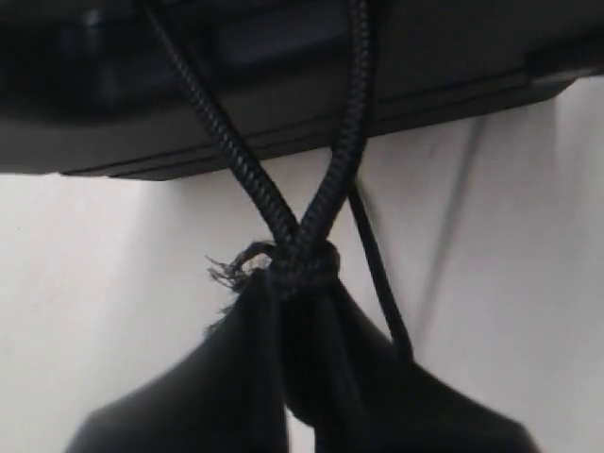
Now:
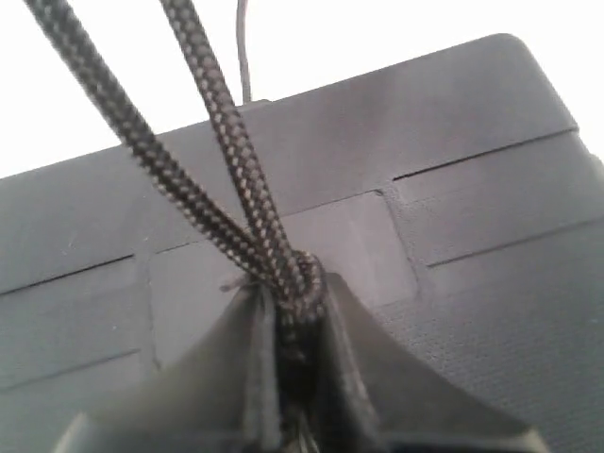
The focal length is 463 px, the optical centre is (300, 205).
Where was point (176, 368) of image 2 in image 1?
on the gripper
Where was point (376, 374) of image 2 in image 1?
on the gripper
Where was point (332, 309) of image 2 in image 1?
on the gripper
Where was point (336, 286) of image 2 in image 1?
on the gripper
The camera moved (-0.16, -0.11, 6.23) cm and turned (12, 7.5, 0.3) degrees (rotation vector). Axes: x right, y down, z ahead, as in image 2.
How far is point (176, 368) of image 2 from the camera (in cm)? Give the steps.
In image 1: it moves with the camera, so can't triangulate
Estimated depth ≈ 7.1 cm
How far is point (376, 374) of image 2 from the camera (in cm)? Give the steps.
In image 1: it moves with the camera, so can't triangulate
Estimated depth ≈ 7.1 cm
